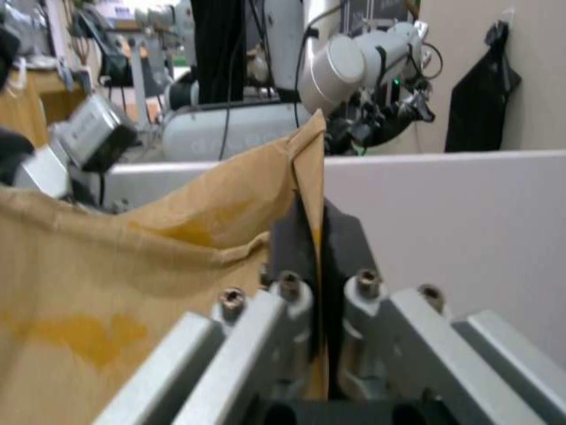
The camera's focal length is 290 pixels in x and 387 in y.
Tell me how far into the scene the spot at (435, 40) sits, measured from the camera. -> The camera is 1.38 m from the spot at (435, 40).
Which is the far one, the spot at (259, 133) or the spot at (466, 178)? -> Looks like the spot at (259, 133).
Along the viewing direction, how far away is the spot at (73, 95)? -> It's 1.84 m away.
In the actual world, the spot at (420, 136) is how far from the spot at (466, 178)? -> Straight line: 1.21 m.
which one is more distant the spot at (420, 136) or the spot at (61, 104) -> It's the spot at (61, 104).
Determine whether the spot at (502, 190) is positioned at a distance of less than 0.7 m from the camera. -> Yes.
